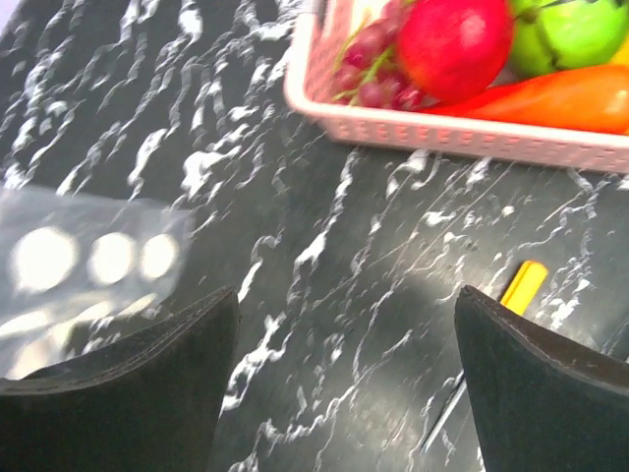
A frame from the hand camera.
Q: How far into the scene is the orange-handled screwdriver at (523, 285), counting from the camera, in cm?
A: 29.1 centimeters
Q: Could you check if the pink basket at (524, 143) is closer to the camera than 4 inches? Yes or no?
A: No
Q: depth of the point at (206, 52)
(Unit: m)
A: 0.390 meters
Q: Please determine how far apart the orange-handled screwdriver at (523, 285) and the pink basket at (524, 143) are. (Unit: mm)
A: 101 millimeters
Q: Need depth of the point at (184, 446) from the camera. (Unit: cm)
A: 10.2 centimeters
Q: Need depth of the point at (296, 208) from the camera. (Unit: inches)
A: 13.9 inches
